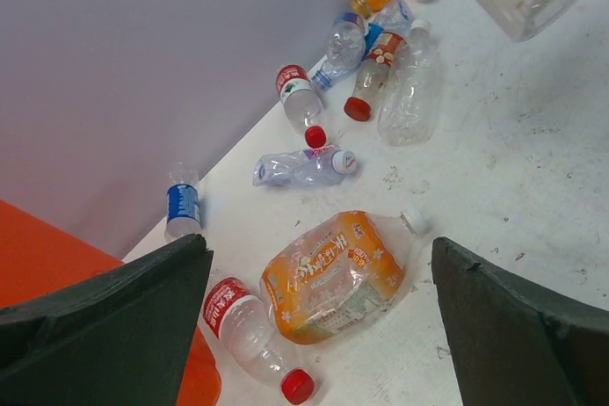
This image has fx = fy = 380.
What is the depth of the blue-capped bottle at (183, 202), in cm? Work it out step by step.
Real span ≈ 5.2 cm
Opposite edges: (167, 202), (199, 202)
Apparent span = 199 − 167 = 32 px
Distance = focal length × real span ÷ apparent span = 380 × 5.2 ÷ 32 = 61.8 cm
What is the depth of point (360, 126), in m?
0.594
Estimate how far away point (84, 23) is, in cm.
54.7
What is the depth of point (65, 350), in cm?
7.1
